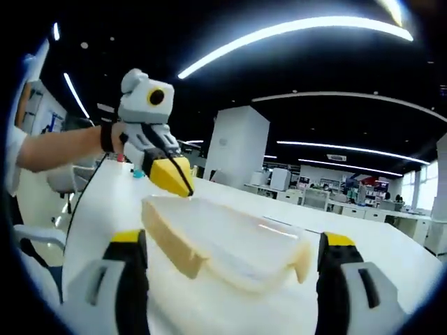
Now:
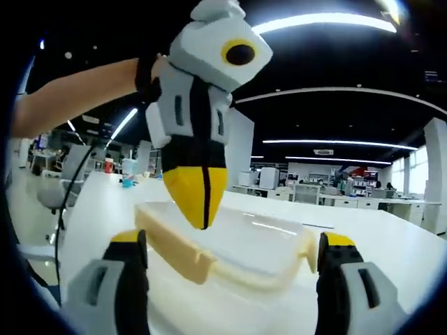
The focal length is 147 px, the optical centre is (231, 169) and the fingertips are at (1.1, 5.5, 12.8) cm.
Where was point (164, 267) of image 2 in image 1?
[164, 260]
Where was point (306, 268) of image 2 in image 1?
[294, 277]
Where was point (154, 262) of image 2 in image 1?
[155, 255]
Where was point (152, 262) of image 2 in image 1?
[153, 255]
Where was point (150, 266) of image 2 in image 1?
[151, 262]
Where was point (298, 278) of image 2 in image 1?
[287, 284]
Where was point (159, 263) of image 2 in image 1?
[160, 255]
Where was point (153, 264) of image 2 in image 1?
[154, 256]
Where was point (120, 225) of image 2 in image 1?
[127, 216]
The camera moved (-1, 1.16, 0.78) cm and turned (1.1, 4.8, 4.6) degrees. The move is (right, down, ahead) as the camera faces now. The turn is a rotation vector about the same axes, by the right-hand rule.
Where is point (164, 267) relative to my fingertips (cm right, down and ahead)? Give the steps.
Match in image 1: (164, 260)
Lens distortion: too large to triangulate
Estimated depth ~ 14.5 cm
Right of the camera ~ -8.7 cm
Down from the camera ~ 12.8 cm
From the fingertips = (right, down, depth) - fingertips = (-8.7, 12.8, 14.5) - (1.1, 5.5, 12.8) = (-9.8, 7.3, 1.7) cm
Between the fingers? no
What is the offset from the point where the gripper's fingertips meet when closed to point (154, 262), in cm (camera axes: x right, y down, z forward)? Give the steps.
Match in image 1: (155, 255)
Lens distortion: too large to triangulate
Estimated depth ~ 14.8 cm
Right of the camera ~ -10.4 cm
Down from the camera ~ 12.6 cm
From the fingertips = (right, down, depth) - fingertips = (-10.4, 12.6, 14.8) - (1.1, 5.5, 12.8) = (-11.5, 7.1, 2.0) cm
Between the fingers? no
